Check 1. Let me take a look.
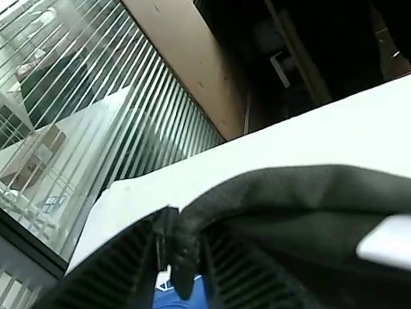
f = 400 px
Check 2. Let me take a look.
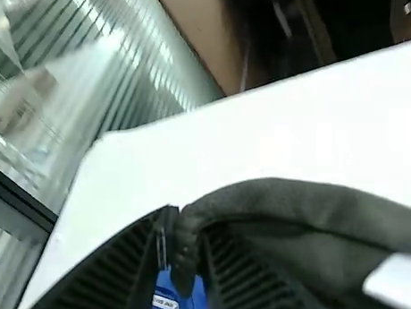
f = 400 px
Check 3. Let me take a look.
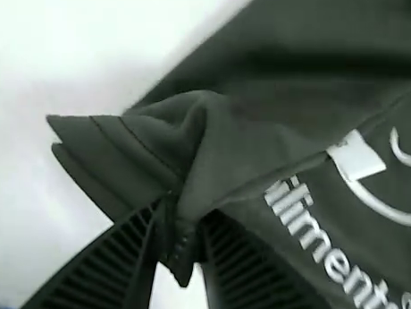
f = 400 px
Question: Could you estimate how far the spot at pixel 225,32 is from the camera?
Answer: about 0.166 m

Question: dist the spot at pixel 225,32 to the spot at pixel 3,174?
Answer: about 0.122 m

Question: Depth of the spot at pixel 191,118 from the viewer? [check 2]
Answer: about 0.642 m

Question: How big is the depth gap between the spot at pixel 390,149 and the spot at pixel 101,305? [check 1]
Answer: about 0.396 m

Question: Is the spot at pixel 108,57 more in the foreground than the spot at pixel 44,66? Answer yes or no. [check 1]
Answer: no

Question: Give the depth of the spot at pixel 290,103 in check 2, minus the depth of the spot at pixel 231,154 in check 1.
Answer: -0.093 m

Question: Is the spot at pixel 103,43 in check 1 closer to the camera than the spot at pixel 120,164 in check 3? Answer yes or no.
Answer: no

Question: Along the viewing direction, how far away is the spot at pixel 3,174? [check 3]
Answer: about 0.191 m

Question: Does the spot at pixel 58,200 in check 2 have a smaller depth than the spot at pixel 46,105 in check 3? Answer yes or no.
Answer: no

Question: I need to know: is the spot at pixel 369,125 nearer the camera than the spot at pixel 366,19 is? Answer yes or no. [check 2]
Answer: yes

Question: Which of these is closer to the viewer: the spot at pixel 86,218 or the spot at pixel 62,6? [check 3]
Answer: the spot at pixel 62,6

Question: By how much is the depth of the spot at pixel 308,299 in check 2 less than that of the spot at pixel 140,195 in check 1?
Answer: 0.620 m

